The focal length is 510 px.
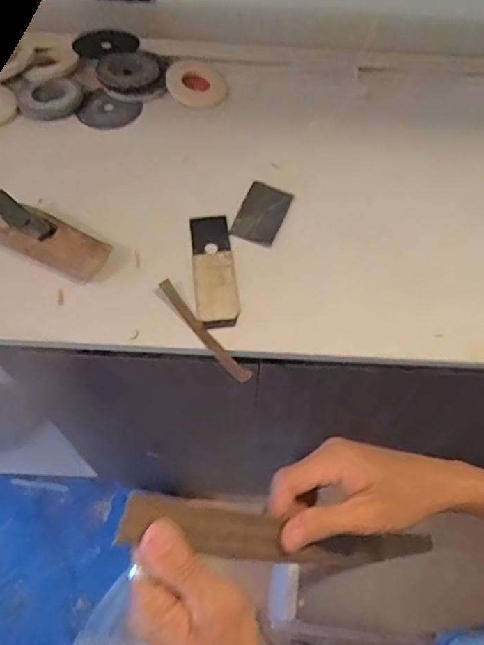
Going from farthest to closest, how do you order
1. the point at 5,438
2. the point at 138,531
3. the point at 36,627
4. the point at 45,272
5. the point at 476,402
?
the point at 5,438, the point at 36,627, the point at 476,402, the point at 45,272, the point at 138,531

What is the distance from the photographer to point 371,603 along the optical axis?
0.898 metres

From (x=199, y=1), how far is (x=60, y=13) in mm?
237

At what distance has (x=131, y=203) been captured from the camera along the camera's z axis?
711mm

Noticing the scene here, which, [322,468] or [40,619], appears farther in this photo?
[40,619]

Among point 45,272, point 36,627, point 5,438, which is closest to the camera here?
point 45,272

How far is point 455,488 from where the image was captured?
1.170 ft

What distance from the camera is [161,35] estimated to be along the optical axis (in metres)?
0.932

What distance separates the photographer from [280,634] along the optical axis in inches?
46.98

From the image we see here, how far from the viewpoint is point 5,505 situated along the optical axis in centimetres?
137.0

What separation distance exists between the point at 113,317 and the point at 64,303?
6.5 cm

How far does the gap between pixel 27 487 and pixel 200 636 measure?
4.151ft

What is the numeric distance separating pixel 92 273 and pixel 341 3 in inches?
36.93

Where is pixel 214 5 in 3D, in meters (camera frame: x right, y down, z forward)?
(-0.048, -0.549, 0.897)

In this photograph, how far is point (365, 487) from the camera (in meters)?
0.349

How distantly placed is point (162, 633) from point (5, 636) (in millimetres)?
1221

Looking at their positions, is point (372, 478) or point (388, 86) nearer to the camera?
point (372, 478)

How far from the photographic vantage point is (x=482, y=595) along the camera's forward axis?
2.801 ft

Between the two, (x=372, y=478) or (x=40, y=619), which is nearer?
(x=372, y=478)

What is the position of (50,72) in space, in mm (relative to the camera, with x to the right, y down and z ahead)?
(-308, -402, 845)

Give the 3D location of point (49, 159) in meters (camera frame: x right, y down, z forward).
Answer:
(-0.276, -0.235, 0.754)

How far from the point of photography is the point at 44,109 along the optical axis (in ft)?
2.693

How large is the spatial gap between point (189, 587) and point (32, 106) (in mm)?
783
